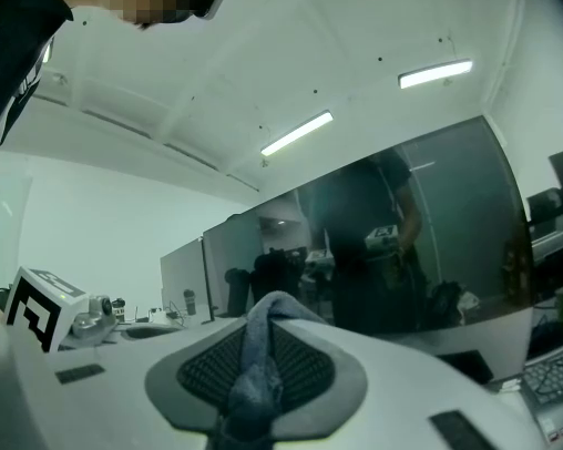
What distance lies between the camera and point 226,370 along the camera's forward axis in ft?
0.223

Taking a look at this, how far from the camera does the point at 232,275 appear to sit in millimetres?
365

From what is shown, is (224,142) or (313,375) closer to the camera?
(313,375)

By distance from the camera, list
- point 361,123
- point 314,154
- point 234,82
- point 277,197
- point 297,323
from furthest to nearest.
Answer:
point 314,154 → point 361,123 → point 234,82 → point 277,197 → point 297,323

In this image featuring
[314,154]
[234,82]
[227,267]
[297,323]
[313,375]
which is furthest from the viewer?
[314,154]

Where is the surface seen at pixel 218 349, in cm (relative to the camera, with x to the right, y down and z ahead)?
(-2.8, 6.0, 6.3)

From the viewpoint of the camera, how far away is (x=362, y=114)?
252.2cm

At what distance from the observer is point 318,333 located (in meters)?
0.072

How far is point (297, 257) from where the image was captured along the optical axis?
0.897 ft

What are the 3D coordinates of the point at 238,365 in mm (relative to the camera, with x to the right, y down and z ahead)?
(-24, 86, 80)

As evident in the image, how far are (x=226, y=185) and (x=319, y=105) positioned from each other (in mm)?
2283

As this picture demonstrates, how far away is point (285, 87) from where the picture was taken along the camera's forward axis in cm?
204.9

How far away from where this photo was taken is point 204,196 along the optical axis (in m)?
2.782

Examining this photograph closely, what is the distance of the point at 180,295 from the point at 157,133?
2.877m

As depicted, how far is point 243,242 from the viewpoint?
0.345m

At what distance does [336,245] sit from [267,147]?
255.2 centimetres

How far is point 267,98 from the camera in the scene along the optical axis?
218.7 centimetres

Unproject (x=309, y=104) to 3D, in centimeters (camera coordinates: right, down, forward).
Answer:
(48.7, -190.5, 236.7)

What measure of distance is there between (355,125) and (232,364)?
11.645 ft

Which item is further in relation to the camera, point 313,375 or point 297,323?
point 297,323

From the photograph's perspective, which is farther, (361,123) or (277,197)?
(361,123)

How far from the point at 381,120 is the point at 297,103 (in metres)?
1.571

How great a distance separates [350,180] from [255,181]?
13.282 ft
